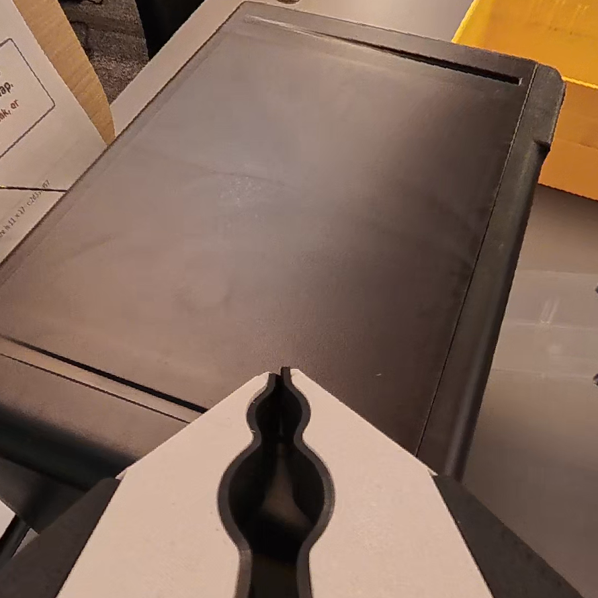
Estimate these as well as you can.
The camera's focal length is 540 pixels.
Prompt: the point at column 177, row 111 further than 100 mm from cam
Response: yep

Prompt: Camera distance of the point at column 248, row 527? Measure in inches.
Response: 5.1 in

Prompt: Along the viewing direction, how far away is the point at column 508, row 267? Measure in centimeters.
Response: 19.4 cm

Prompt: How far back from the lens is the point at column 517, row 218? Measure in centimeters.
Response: 21.1 cm

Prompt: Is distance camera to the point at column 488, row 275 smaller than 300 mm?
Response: yep

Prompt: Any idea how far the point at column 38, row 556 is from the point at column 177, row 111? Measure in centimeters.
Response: 20.5 cm

